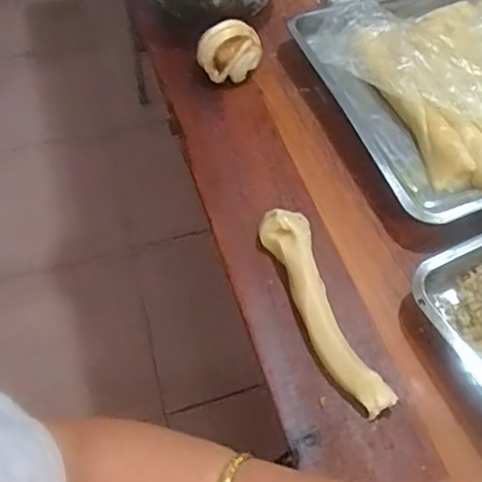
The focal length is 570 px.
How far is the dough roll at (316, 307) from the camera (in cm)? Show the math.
Endpoints: (272, 209), (378, 416)
Actual span ≈ 22.9 cm
Span in the image = sqrt((378 - 272)^2 + (416 - 209)^2) = 233 px
Depth = focal length * actual span / span in the image = 570 * 22.9 / 233 = 56.0 cm
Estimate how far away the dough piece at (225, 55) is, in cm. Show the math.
Endpoints: (196, 51), (262, 51)
Actual span ≈ 9.1 cm
Span in the image = 262 - 196 = 66 px
Depth = focal length * actual span / span in the image = 570 * 9.1 / 66 = 78.6 cm
